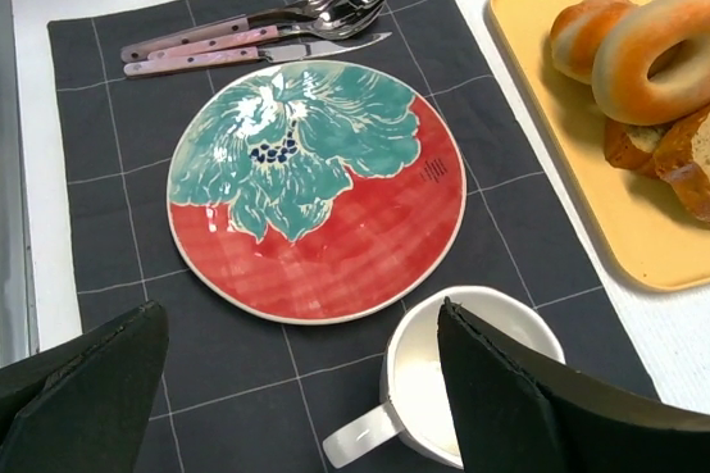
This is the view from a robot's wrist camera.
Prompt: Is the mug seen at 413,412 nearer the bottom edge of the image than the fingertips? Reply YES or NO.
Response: YES

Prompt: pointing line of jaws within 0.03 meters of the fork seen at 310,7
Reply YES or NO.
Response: NO

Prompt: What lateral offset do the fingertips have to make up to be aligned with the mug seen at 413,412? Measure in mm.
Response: right: 49 millimeters

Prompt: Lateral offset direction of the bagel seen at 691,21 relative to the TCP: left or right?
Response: right

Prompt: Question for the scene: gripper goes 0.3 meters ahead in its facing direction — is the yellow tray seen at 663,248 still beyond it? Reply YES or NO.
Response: NO

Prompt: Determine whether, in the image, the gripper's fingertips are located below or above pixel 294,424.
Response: above

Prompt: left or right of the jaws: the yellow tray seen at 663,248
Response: right

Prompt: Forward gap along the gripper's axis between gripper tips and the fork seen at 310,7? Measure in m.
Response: about 0.366 meters

